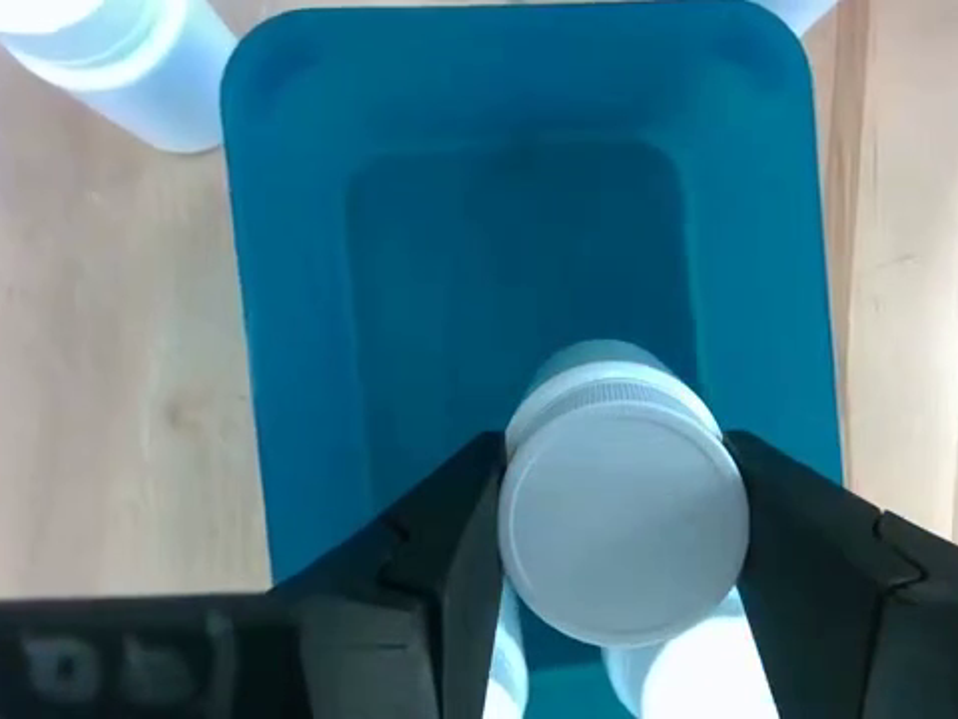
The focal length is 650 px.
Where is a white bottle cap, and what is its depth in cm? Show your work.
Location: (623, 492)
Opposite edges: (623, 360), (623, 646)
Size in the image = 646 − 360 = 286 px
Physical size ≈ 4.1 cm
Distance = focal length × physical size ÷ size in the image = 650 × 4.1 ÷ 286 = 9.3 cm
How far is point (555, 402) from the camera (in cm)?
9.3
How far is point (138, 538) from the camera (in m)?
0.19
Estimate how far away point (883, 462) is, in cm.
22.0
